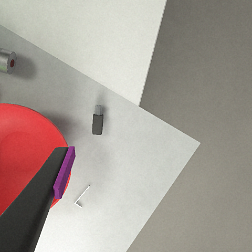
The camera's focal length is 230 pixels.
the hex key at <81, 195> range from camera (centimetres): 39.1
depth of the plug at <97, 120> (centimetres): 35.3
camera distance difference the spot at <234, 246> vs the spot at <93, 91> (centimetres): 97.4
